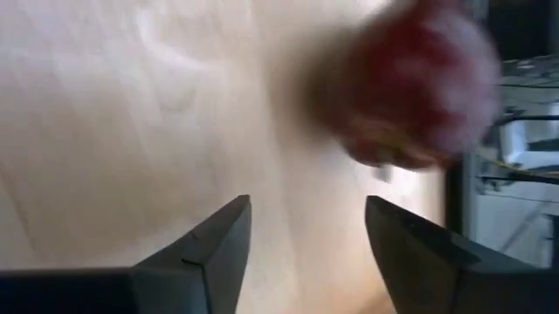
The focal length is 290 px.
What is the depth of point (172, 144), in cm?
10.9
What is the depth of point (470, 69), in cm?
10.7
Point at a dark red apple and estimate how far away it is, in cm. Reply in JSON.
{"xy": [410, 108], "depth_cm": 11.0}
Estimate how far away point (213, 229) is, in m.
0.074
